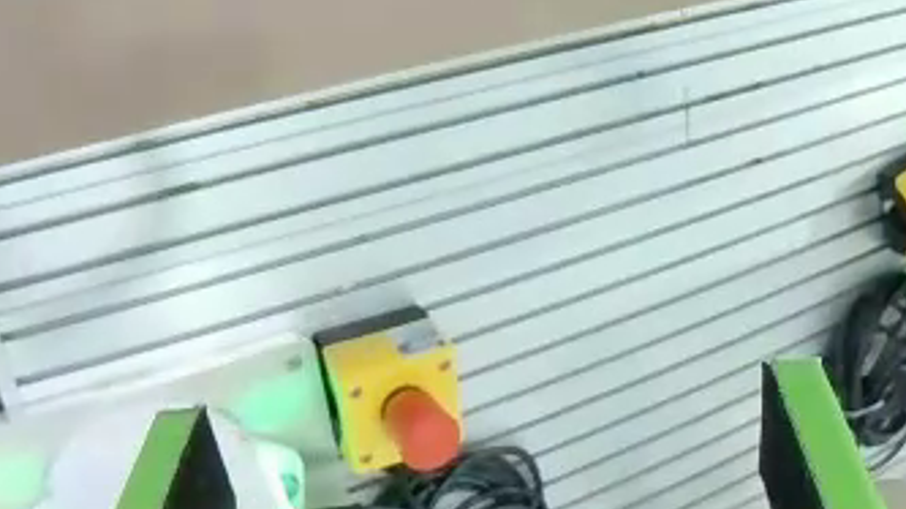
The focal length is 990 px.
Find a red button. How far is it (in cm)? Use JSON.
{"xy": [423, 428], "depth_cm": 54.4}
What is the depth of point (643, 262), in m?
0.706
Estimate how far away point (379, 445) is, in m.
0.569
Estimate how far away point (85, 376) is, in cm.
54.8
